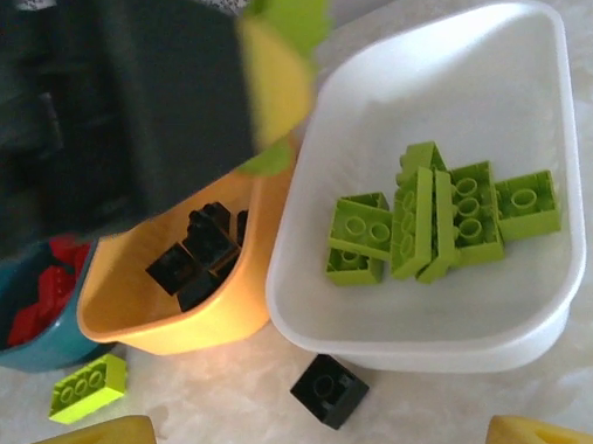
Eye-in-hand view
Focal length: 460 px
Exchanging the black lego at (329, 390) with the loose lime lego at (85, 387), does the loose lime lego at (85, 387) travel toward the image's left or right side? Right.
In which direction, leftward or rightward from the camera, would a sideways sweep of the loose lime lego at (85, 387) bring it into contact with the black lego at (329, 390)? Rightward.
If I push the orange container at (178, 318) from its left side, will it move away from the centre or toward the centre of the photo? Toward the centre.
